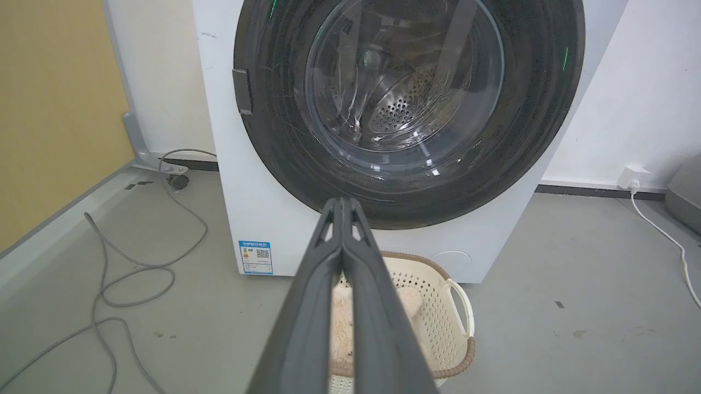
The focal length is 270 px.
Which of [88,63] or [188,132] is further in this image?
[188,132]

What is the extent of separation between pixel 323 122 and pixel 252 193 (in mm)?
193

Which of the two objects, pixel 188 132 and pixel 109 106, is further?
pixel 188 132

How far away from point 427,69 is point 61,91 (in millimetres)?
922

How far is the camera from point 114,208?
85.3 centimetres

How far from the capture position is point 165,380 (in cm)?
47.1

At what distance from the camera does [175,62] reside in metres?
0.858

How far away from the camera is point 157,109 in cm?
94.4

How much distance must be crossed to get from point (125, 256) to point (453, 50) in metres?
0.905

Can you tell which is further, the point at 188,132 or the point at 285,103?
the point at 188,132

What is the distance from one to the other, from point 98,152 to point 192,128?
0.294 metres

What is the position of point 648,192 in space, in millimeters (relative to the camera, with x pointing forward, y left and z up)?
(1144, -1358, -1)

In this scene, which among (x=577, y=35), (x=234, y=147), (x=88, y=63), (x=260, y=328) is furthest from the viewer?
(x=88, y=63)

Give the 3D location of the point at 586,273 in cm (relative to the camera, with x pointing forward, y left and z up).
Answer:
(78.0, -71.2, -24.8)

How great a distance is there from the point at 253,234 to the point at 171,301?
26.2cm

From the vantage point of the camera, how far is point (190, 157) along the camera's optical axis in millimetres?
1042

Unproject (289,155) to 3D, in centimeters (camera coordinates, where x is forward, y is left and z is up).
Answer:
(43.8, 9.9, 5.9)

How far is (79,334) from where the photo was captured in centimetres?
51.7

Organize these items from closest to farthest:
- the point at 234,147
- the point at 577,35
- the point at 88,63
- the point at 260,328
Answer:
the point at 577,35
the point at 234,147
the point at 260,328
the point at 88,63

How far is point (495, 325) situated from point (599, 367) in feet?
0.745

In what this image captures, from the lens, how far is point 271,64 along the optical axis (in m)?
0.368

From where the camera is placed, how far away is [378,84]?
1.501 ft

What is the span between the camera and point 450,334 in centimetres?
48.0
